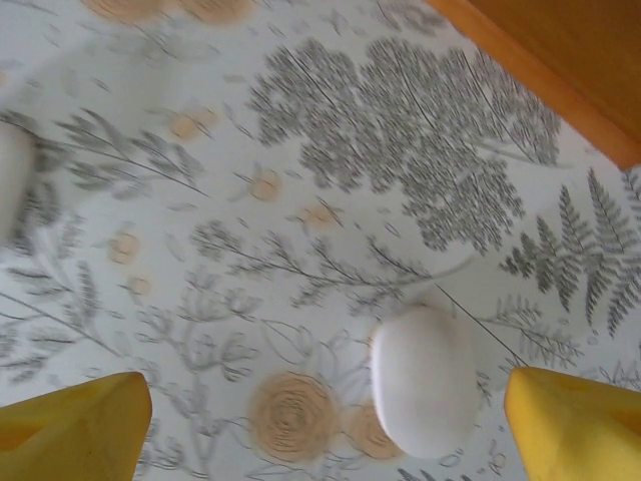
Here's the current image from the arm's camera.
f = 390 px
Q1. Grasp planning: width of the charging case in mm? Roughly is fine. Format: JSON
A1. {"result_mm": 44}

Q2. Could you work out the distance between the flowered table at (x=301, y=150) and the charging case at (x=423, y=378) in mm? Roughly is fine. Format: JSON
A2. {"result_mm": 113}

Q3. The charging case and the flowered table: which is further from the camera? Format: JSON
A3. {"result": "flowered table"}

